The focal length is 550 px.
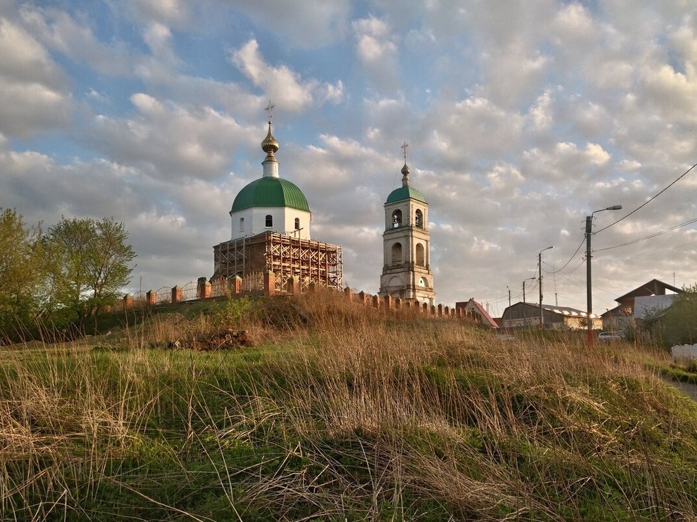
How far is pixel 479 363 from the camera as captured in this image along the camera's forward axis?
927 centimetres

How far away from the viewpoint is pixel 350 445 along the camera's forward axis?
18.2 feet

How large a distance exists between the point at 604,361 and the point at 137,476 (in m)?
8.60

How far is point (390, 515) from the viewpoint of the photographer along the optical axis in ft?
13.6

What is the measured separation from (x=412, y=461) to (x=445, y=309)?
31477 millimetres

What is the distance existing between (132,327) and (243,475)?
1649cm

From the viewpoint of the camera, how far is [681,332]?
108 ft

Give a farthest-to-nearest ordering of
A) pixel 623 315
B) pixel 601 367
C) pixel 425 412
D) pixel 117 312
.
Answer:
pixel 623 315 → pixel 117 312 → pixel 601 367 → pixel 425 412

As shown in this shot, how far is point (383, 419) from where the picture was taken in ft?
19.2

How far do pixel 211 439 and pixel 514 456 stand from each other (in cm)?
307

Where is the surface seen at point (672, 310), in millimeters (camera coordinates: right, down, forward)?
(21006, 3218, 35195)

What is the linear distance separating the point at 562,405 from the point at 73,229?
33.0 metres

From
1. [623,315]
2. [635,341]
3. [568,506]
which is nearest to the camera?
[568,506]

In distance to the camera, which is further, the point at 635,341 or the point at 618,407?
the point at 635,341

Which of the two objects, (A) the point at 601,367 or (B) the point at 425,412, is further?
(A) the point at 601,367

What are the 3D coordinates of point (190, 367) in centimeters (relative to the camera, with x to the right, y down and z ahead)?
(-230, 156, 814)

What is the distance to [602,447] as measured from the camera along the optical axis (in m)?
5.94

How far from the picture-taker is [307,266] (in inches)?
1634

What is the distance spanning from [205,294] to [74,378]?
69.5 ft

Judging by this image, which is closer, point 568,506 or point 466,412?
point 568,506

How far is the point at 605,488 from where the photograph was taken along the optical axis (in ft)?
15.1

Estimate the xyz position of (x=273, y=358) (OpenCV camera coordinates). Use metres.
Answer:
(-1.17, 1.54, 8.69)

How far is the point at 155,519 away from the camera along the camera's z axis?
4353 mm
